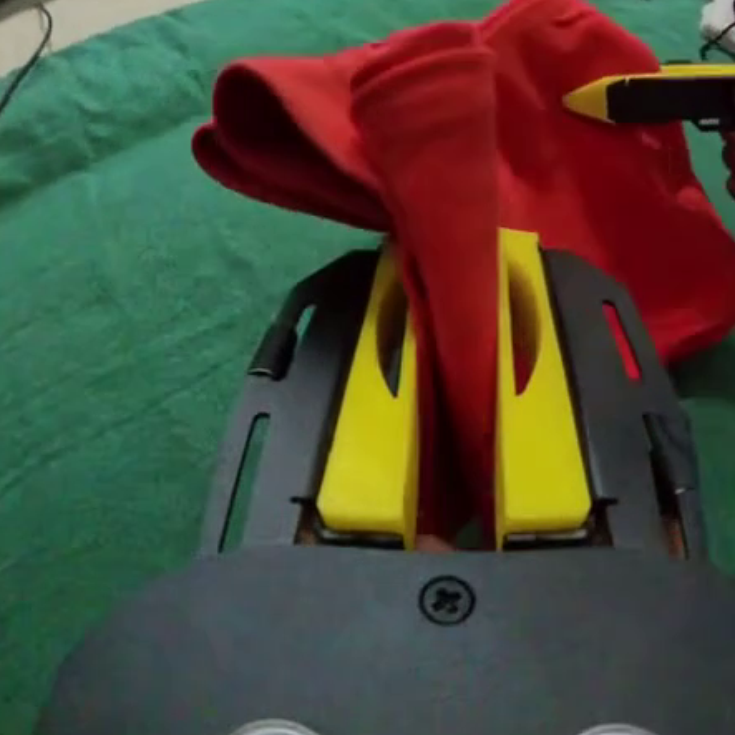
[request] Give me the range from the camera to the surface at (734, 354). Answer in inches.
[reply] It's 10.9 inches away.
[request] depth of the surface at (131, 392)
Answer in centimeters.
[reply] 25.7 centimeters or so.
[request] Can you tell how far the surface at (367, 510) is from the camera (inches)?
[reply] Around 2.8 inches.
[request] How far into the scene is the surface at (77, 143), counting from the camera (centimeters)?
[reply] Close to 32.9 centimeters.
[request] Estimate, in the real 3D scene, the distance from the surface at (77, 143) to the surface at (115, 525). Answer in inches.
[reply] Somewhere around 11.7 inches.
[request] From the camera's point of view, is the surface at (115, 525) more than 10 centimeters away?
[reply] yes
